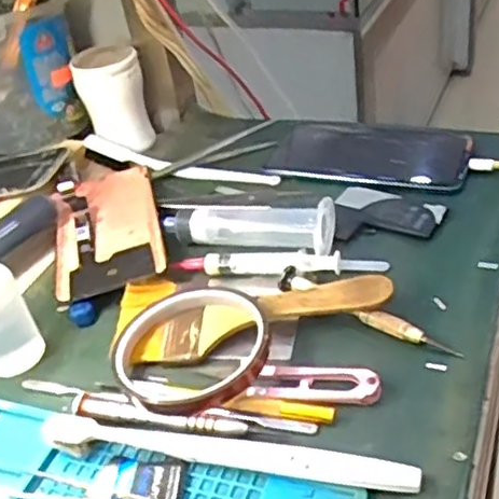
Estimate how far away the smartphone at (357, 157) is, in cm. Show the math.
Edges: (277, 147), (468, 165)
Physical span across the view ≈ 15.2 cm
Span in the image = √((468 − 277)² + (165 − 147)²) = 192 px
Focal length ≈ 690 px
Depth = focal length × physical span ÷ span in the image = 690 × 15.2 ÷ 192 = 54.6 cm
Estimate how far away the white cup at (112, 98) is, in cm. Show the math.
Edges: (112, 44), (136, 152)
Physical span across the view ≈ 9.3 cm
Span in the image = √((136 − 112)² + (152 − 44)²) = 111 px
Depth = focal length × physical span ÷ span in the image = 690 × 9.3 ÷ 111 = 57.8 cm
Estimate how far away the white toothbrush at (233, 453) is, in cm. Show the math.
Edges: (44, 425), (422, 479)
Physical span across the view ≈ 18.3 cm
Span in the image = √((422 − 44)² + (479 − 425)²) = 382 px
Depth = focal length × physical span ÷ span in the image = 690 × 18.3 ÷ 382 = 33.1 cm
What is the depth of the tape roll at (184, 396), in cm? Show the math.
Edges: (111, 351), (268, 351)
Physical span across the view ≈ 8.7 cm
Span in the image = 268 − 111 = 157 px
Depth = focal length × physical span ÷ span in the image = 690 × 8.7 ÷ 157 = 38.2 cm
